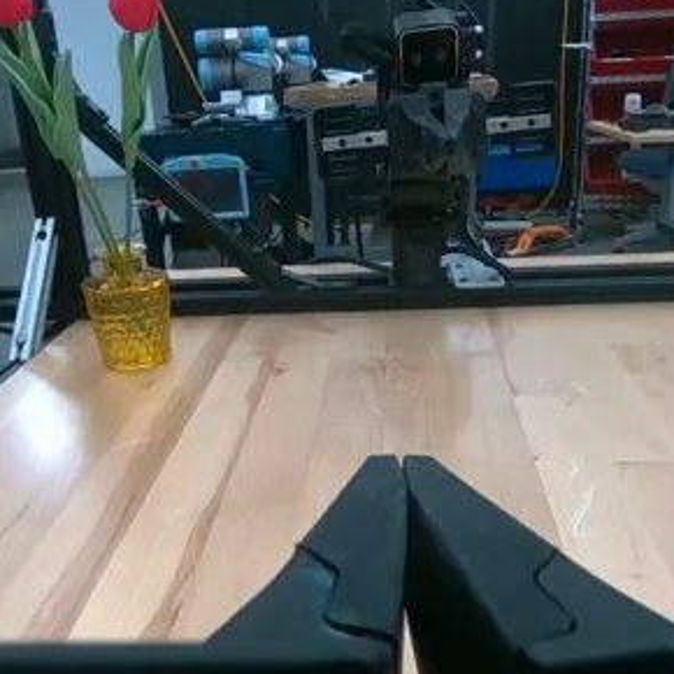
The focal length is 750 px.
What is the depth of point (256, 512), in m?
0.43
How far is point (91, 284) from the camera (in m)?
0.64
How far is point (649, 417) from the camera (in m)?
0.51
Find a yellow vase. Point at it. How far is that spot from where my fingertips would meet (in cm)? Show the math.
Where the fingertips would meet: at (407, 483), depth ≈ 10.9 cm
Yellow vase: at (126, 294), depth ≈ 63.0 cm
Forward = object depth - fingertip depth = 63.0 - 10.9 = 52.1 cm
Right of the fingertips ≈ -18.5 cm
Down from the fingertips ≈ -7.0 cm
Total distance = √(forward² + right² + down²) = √(52.1² + (-18.5)² + (-7.0)²) = 55.7 cm
